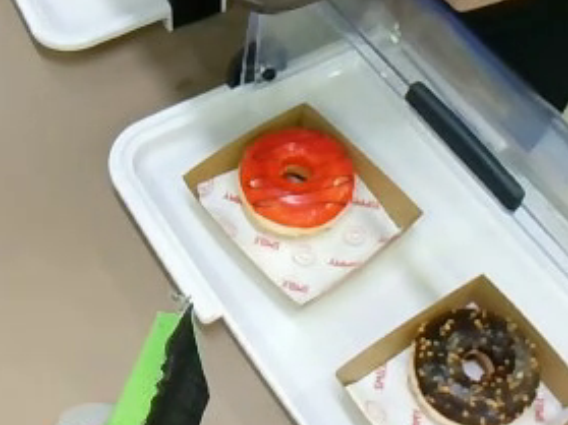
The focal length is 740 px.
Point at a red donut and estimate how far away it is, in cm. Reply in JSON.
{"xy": [296, 171], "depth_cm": 57.1}
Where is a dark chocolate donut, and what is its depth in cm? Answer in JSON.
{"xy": [469, 334], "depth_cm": 51.0}
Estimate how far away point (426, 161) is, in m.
0.63
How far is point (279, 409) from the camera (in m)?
0.48
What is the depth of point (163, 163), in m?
0.57
